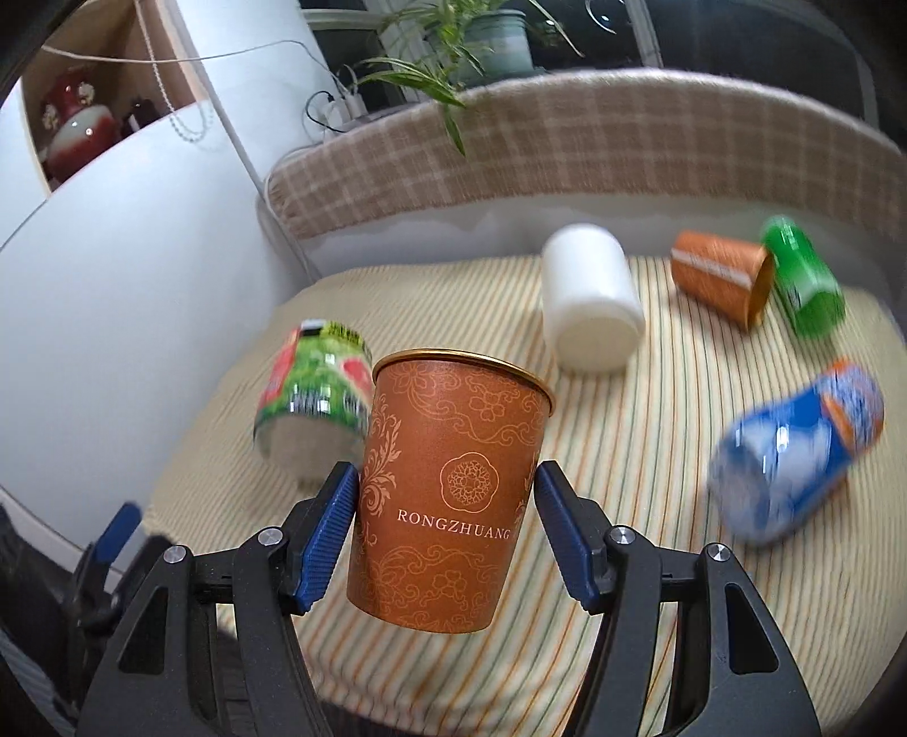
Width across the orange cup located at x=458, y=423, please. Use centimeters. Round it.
6 cm

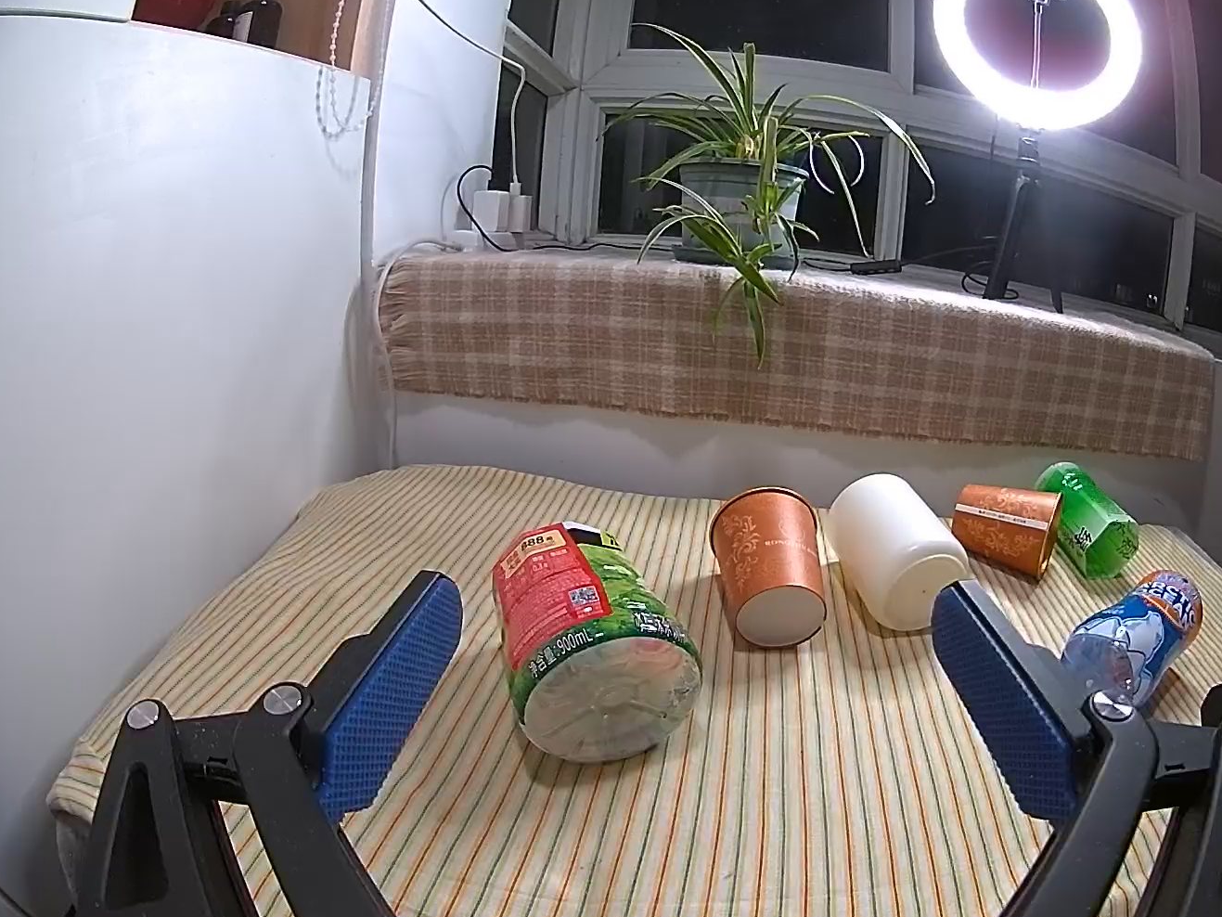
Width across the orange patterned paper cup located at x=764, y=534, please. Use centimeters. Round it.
6 cm

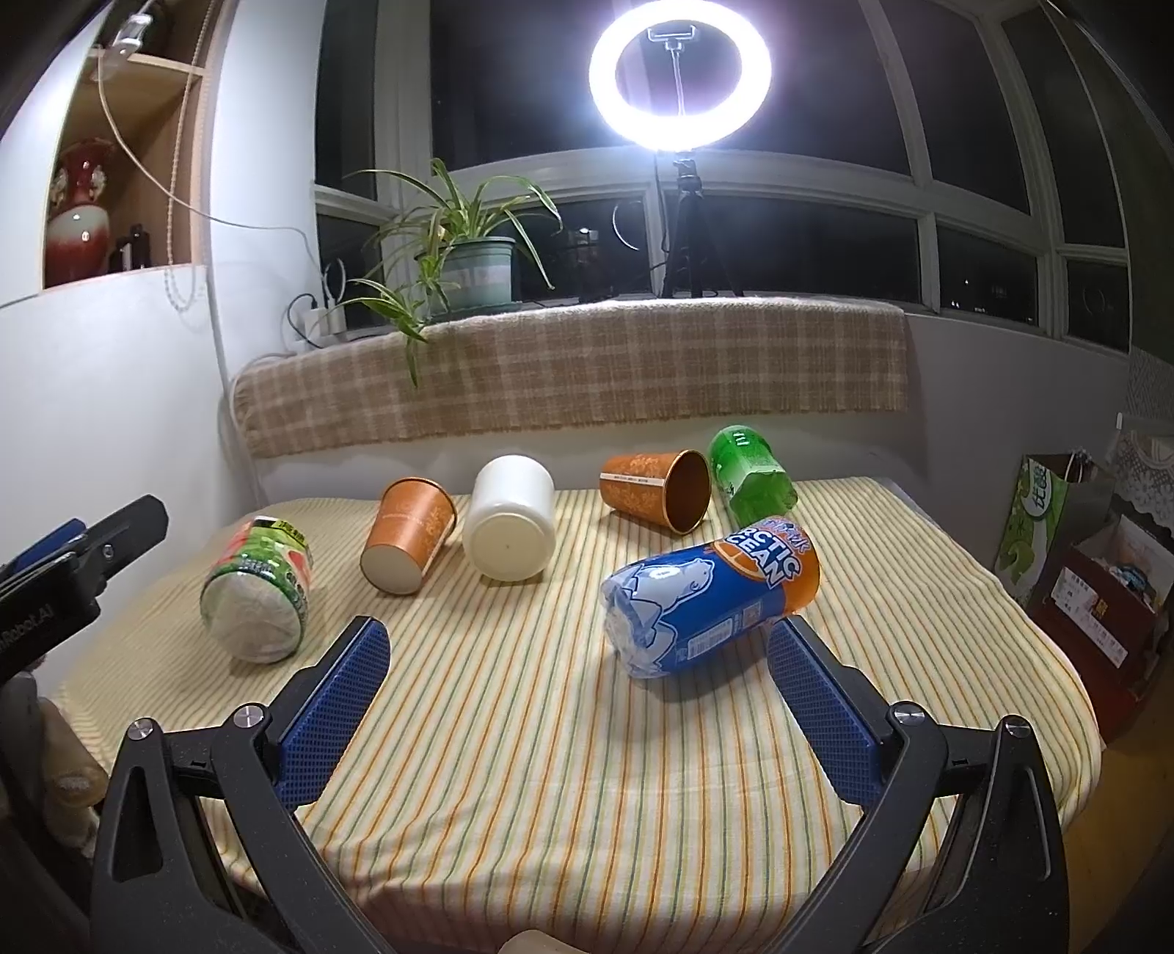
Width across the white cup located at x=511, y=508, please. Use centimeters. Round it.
7 cm

